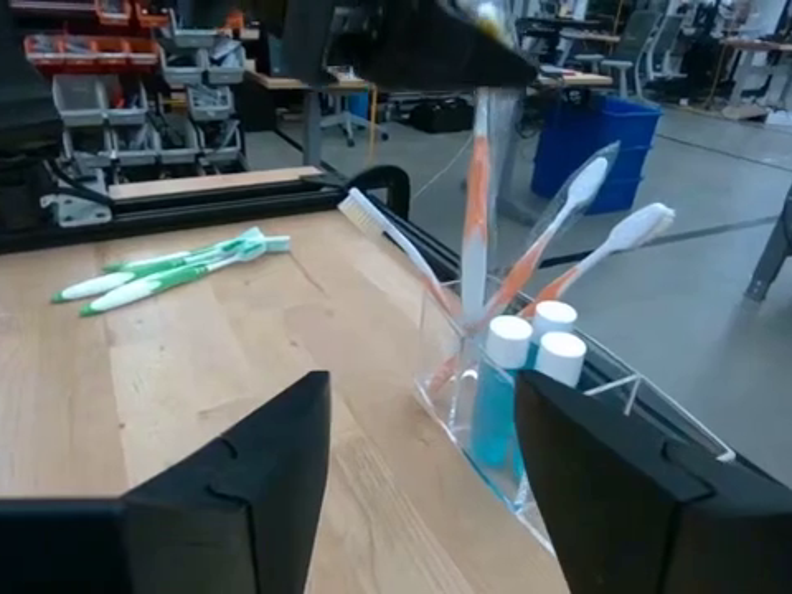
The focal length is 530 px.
Operator: Is the toothbrush at column 649, row 221 right of the gripper or left of it?
[A] left
[B] right
Robot: B
Operator: If the end effector travels 0.1 metres straight along where it's pointed, does it stop short of the toothbrush at column 649, row 221?
[A] Yes
[B] No
Robot: A
